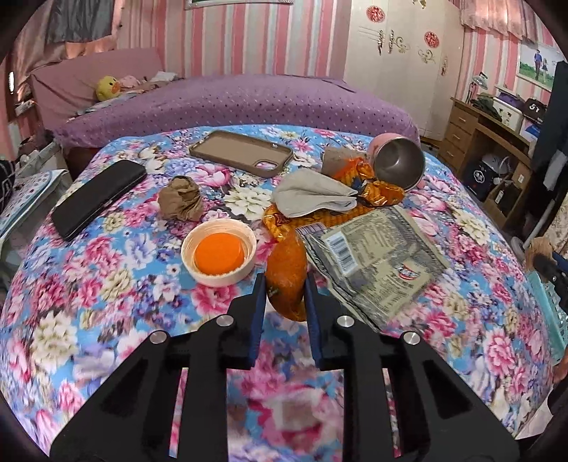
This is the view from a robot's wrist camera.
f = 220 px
Which one's further back, the point at 395,270 or the point at 128,117?
Comparing the point at 128,117 and the point at 395,270, the more distant object is the point at 128,117.
Which one's further back, the point at 187,75 or the point at 155,319?
Comparing the point at 155,319 and the point at 187,75, the more distant object is the point at 187,75.
Which one's further back, the point at 137,74 or the point at 149,92?
Comparing the point at 149,92 and the point at 137,74, the more distant object is the point at 137,74.
So how far away from us is the point at 230,312 in this picture?
The distance between the lens and the point at 230,312 is 84mm.
